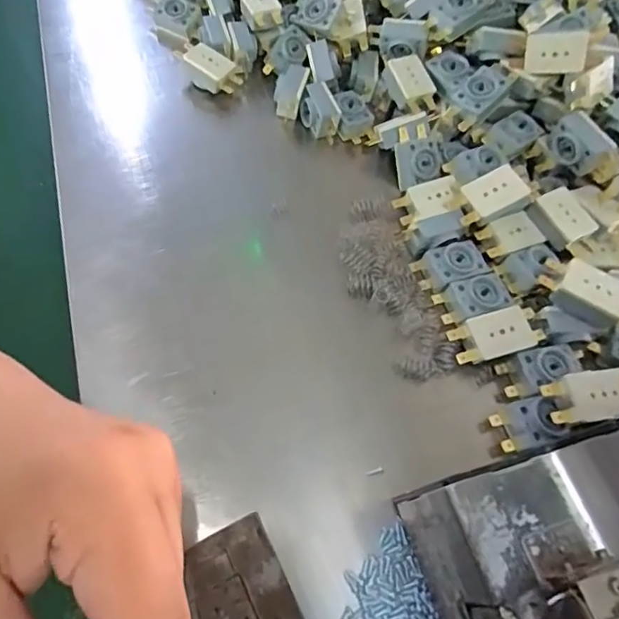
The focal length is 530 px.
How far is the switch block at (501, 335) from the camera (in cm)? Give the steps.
Edge pixels: (456, 359), (543, 333)
Actual size ~ 5.7 cm
Apparent size = sqrt((543 - 456)**2 + (359 - 333)**2) = 91 px
Depth = focal length * actual size / apparent size = 530 * 5.7 / 91 = 33.2 cm
